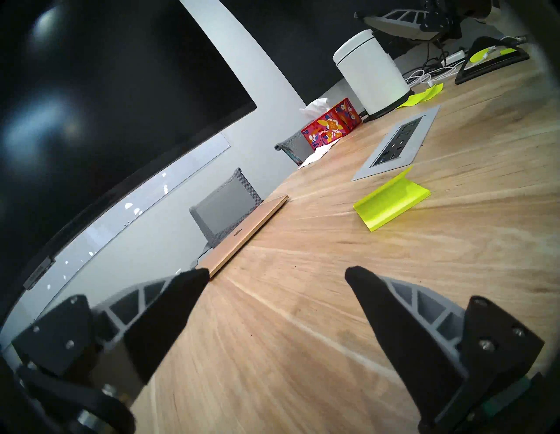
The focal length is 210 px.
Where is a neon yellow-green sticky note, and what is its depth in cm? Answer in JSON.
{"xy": [399, 195], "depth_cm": 24.6}
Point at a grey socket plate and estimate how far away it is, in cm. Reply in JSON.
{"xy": [409, 153], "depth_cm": 32.9}
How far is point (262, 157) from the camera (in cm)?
267.0
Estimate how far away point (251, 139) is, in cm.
260.4
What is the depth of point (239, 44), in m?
2.376
